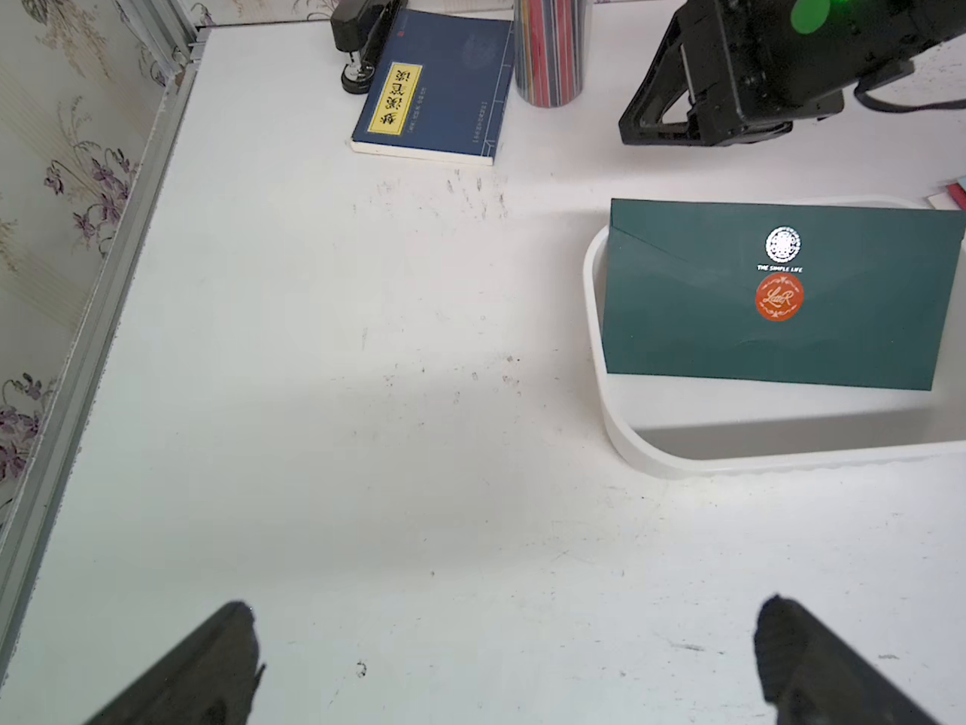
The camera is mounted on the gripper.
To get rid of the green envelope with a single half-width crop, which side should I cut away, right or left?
Right.

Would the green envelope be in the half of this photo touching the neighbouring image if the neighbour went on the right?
Yes.

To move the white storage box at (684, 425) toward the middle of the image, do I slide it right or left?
Left.

